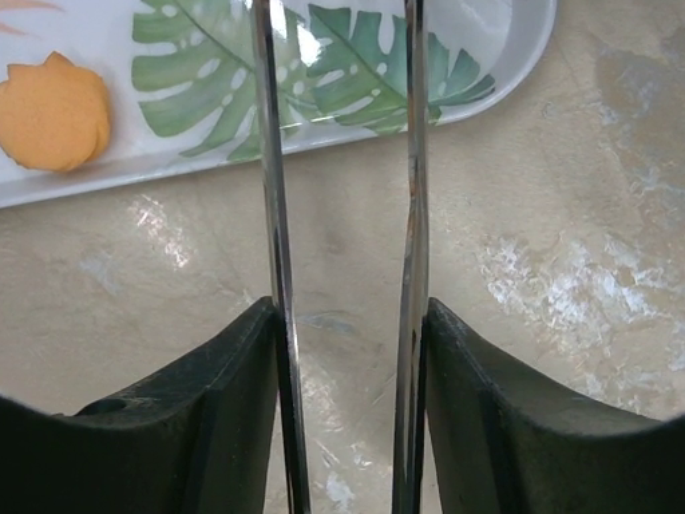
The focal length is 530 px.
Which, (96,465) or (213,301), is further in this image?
(213,301)

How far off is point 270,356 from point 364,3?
0.14 meters

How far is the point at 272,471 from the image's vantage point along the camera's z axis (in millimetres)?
213

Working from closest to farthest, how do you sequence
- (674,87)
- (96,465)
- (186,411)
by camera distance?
(96,465), (186,411), (674,87)

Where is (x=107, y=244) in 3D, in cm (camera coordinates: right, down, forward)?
(-9.3, -0.5, 21.0)

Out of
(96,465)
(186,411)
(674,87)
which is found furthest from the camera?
(674,87)

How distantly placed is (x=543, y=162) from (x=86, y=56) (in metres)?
0.18

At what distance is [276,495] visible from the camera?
0.21m

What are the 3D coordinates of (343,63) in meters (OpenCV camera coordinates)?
(0.000, -0.072, 0.195)

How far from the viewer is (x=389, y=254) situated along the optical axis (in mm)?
204

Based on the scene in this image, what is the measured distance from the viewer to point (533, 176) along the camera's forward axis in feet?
0.65

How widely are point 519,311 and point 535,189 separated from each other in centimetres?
4.7

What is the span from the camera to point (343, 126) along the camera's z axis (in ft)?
0.63

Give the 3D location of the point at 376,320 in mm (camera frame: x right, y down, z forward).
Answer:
(13, 25, 207)

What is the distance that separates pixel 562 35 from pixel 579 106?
0.091 feet

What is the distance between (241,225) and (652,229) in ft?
0.52

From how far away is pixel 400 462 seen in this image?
21.0 centimetres

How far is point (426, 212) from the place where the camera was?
7.96 inches

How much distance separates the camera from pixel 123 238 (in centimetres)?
20.9

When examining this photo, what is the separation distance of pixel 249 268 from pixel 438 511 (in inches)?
4.84

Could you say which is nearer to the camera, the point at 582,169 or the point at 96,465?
the point at 96,465

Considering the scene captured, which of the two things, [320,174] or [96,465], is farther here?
[320,174]

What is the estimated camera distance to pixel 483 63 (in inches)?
7.61
